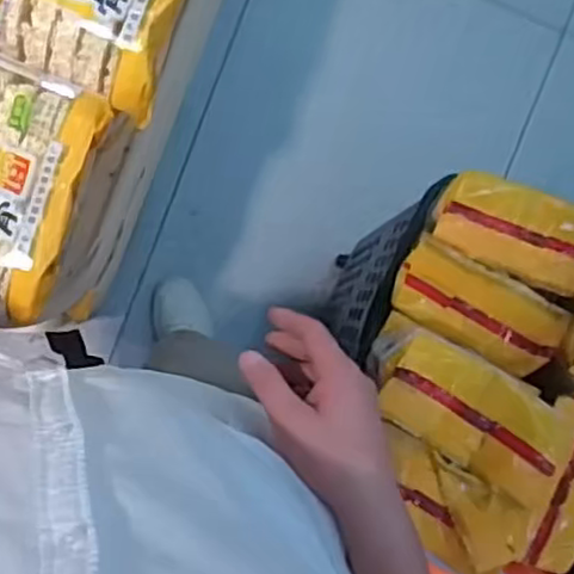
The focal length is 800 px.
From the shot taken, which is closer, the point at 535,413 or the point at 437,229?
the point at 535,413

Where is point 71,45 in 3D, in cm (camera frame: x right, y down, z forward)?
(-17.7, -19.3, 66.6)

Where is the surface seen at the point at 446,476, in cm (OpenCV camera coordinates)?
(16.0, 19.6, 83.4)

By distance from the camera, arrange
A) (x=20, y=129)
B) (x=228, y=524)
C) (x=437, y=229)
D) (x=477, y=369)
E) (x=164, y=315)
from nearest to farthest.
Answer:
(x=228, y=524) → (x=20, y=129) → (x=477, y=369) → (x=437, y=229) → (x=164, y=315)

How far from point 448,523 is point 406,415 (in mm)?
119

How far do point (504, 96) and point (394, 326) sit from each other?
0.79 meters

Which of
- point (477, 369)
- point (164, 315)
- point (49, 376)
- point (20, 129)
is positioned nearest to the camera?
point (49, 376)

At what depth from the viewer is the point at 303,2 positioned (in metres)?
1.56

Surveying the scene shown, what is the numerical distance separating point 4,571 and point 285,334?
376 mm

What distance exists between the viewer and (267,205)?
162.3cm

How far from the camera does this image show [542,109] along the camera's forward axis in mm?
2587

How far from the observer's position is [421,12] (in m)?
1.62

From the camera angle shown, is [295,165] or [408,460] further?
[295,165]

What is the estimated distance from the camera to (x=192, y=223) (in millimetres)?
1546

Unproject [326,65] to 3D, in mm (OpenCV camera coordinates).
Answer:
(64, -410, 1627)

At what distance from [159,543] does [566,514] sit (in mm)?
737

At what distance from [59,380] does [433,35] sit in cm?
131.8

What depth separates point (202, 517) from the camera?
0.37m

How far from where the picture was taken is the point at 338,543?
53.7 cm

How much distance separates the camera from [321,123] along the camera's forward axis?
1.64 meters

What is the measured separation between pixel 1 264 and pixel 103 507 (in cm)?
34.5

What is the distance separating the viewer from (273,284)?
5.313 feet

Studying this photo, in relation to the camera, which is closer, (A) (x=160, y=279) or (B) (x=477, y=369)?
(B) (x=477, y=369)
